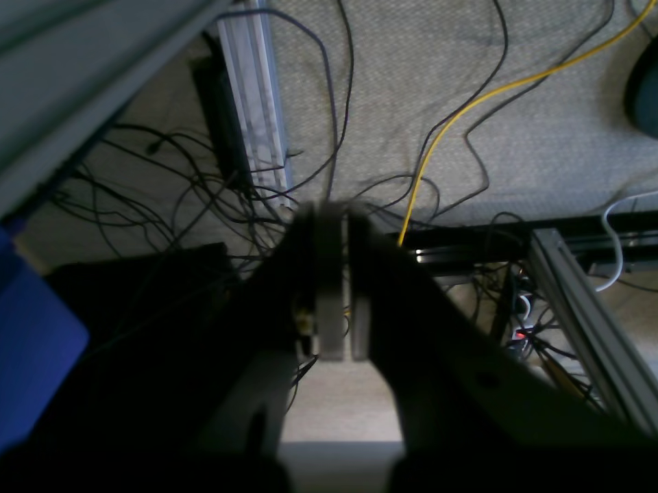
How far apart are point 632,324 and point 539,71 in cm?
80.0

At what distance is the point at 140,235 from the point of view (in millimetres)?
816

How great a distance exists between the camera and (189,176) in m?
0.71

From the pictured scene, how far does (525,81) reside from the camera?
0.57 metres

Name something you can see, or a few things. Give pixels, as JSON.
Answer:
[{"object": "yellow cable", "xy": [441, 134]}]

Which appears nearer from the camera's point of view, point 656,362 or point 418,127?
point 418,127

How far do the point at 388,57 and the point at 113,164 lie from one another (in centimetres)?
51.5

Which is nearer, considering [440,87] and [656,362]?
[440,87]

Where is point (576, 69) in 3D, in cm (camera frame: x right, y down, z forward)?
(38.0, -27.1, 55.9)

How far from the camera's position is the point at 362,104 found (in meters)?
0.60

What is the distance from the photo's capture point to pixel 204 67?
57.1 centimetres

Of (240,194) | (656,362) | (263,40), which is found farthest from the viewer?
(656,362)

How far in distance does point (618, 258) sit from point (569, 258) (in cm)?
13.4

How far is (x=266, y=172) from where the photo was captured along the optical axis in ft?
2.20

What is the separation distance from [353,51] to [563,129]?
38.1 cm

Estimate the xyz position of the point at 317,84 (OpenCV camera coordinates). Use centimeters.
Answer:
(-1.7, -25.0, 58.2)

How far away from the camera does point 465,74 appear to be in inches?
22.41

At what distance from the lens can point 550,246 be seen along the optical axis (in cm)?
71.3
